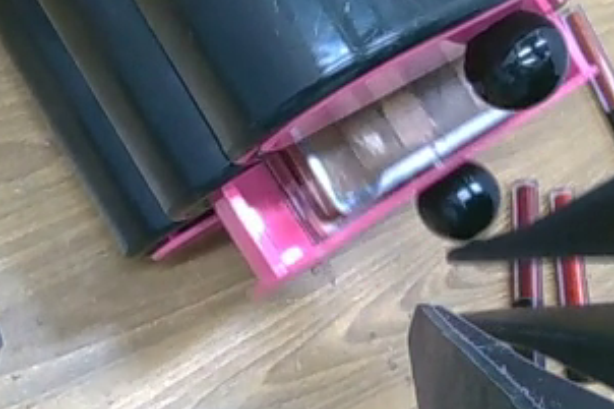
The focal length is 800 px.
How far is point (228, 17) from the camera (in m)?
0.198
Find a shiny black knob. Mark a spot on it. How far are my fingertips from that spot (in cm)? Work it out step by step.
Where the fingertips would meet: at (200, 326), depth ≈ 14.9 cm
Shiny black knob: at (517, 62), depth ≈ 23.5 cm
Ahead = object depth - fingertip depth = 23.5 - 14.9 = 8.6 cm
Right of the fingertips ≈ 9.0 cm
Down from the fingertips ≈ -6.7 cm
Total distance = sqrt(ahead^2 + right^2 + down^2) = sqrt(8.6^2 + 9.0^2 + (-6.7)^2) = 14.1 cm
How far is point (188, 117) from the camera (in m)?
0.248
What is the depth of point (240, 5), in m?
0.196
